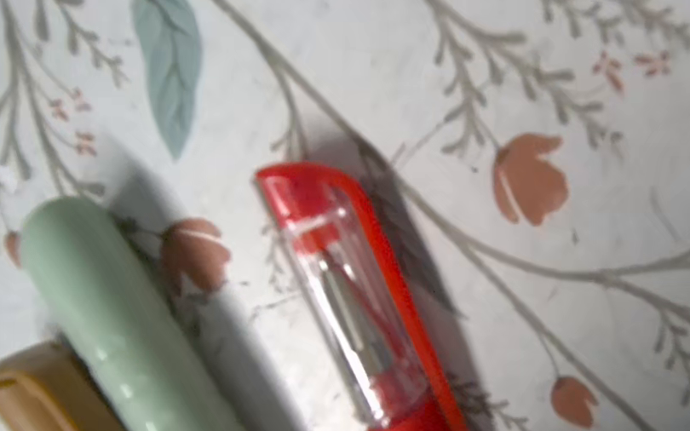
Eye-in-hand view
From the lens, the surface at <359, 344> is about 8.2 cm away.
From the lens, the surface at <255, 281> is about 9.5 cm away.
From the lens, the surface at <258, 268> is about 9.5 cm away.
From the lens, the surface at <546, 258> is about 7.7 cm away.
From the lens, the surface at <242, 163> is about 9.4 cm away.
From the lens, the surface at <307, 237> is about 8.3 cm away.
